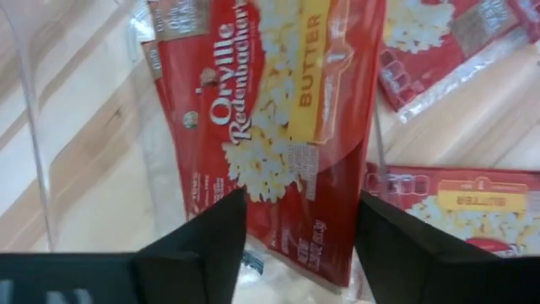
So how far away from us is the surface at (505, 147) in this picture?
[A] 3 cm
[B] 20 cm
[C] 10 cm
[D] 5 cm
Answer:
[B]
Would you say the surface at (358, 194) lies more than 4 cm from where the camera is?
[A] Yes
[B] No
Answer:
[A]
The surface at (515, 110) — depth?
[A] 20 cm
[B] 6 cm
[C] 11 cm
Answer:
[A]
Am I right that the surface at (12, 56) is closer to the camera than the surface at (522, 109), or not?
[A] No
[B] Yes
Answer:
[A]
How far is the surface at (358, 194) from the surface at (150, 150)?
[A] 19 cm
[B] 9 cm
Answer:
[A]
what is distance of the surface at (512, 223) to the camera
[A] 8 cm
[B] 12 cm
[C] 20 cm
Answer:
[C]
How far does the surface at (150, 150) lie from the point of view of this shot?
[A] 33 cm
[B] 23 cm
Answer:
[B]
